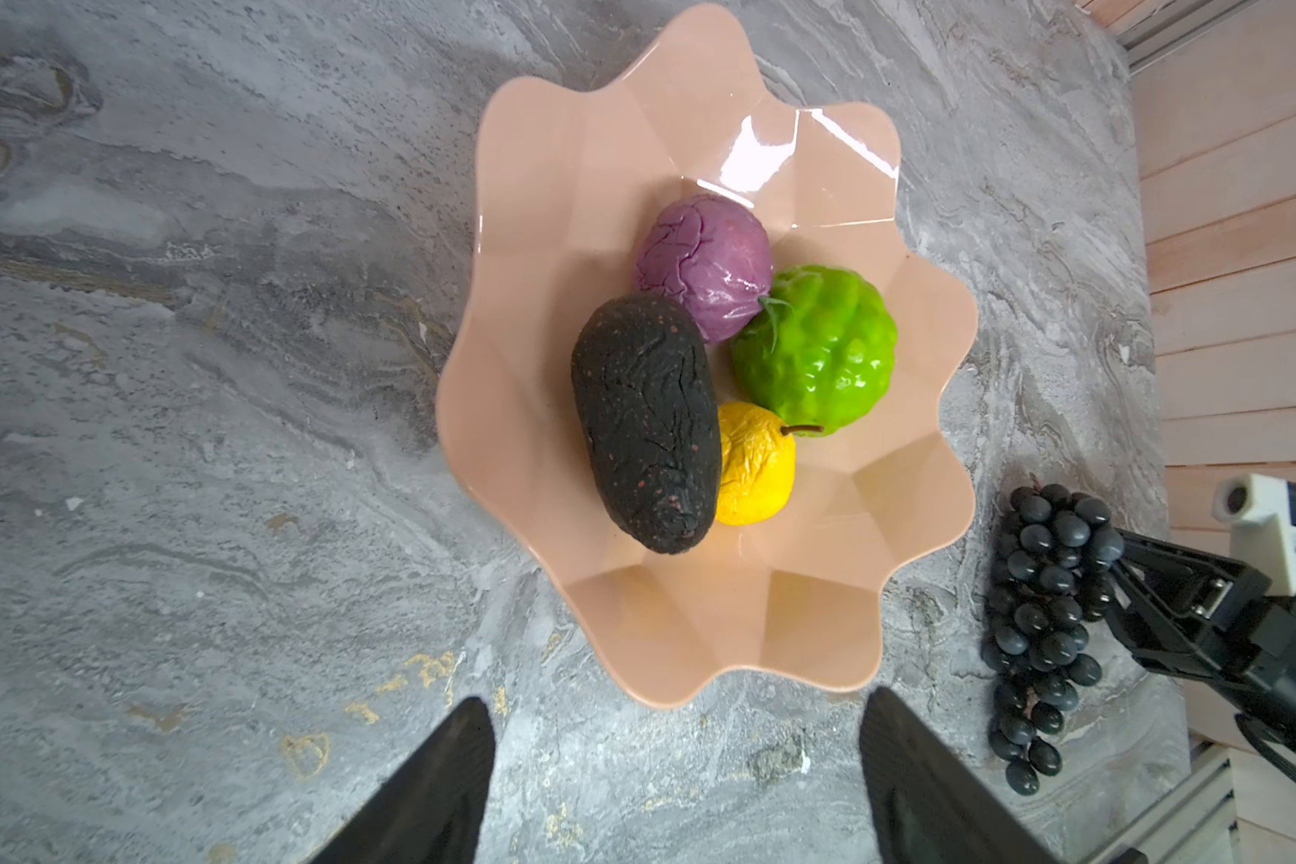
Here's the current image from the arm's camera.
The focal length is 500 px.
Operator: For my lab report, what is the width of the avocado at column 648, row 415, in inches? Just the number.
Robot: 1.8
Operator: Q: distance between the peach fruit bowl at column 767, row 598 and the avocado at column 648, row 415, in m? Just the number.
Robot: 0.106
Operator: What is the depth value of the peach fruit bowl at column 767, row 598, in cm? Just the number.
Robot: 22.5
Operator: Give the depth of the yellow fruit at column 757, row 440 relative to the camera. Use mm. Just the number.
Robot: 202
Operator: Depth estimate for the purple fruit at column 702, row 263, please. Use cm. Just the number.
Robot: 19.7
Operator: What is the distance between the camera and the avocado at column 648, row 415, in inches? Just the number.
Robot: 6.7
